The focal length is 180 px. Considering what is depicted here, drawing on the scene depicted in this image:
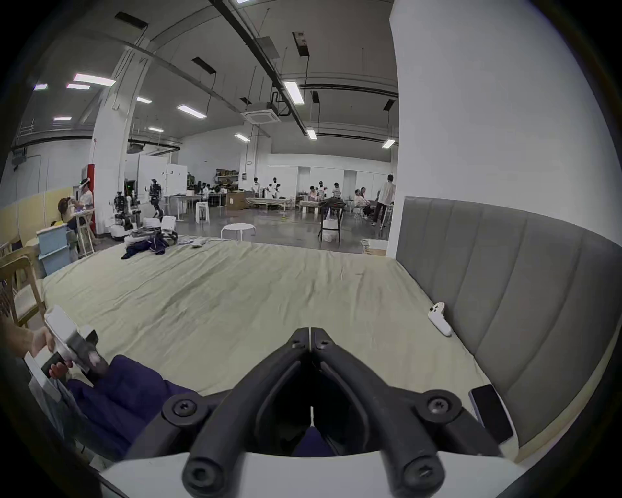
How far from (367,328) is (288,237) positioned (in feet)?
9.98

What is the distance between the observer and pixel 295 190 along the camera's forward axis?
25.444 ft

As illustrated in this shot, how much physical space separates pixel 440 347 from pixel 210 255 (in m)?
1.03

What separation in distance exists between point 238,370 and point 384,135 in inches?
391.97

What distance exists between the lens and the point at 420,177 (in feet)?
2.95

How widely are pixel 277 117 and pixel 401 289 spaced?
20.997 feet

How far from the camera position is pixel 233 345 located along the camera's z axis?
14.17 inches

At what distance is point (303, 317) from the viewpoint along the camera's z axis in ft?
1.61

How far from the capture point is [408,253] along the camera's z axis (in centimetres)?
87.1

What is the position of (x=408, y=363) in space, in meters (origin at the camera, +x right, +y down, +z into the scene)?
(0.221, 0.259, 0.330)

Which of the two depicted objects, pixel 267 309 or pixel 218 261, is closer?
pixel 267 309

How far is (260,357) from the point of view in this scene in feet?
1.13

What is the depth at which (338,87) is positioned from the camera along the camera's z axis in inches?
137.11

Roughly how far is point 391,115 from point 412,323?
9822 mm

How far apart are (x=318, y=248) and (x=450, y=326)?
2538mm

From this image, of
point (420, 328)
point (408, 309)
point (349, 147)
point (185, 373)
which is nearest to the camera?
point (185, 373)

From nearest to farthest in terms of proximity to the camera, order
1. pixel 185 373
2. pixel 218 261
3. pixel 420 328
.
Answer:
pixel 185 373 → pixel 420 328 → pixel 218 261

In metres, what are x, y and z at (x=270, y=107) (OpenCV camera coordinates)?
(-1.226, -4.342, 4.474)

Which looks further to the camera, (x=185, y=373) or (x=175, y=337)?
(x=175, y=337)

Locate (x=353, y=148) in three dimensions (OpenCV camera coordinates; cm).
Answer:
(193.7, -458.4, 739.6)

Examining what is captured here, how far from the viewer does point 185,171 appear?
504.3cm

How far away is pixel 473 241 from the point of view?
39.0cm

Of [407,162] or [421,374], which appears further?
[407,162]
